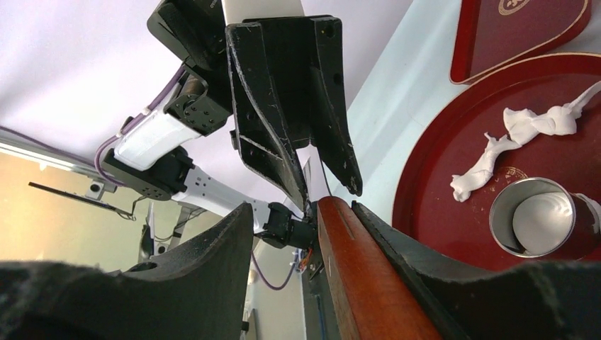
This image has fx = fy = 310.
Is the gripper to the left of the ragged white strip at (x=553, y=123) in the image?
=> Yes
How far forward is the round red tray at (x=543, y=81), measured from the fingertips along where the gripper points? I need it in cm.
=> ~20.0 centimeters
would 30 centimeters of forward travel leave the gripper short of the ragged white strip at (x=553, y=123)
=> No
